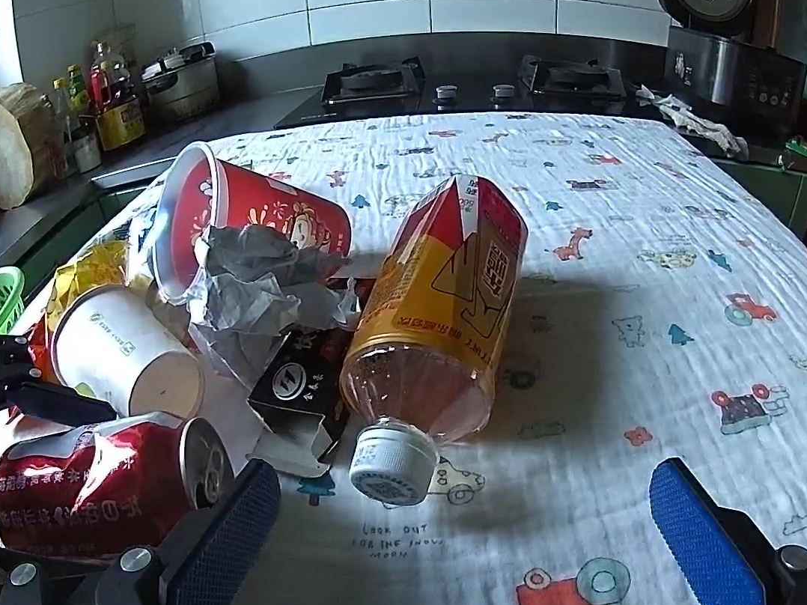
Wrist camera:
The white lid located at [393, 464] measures 3 cm across.
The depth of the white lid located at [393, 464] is 15 cm.
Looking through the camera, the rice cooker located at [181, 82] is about 87 cm away.
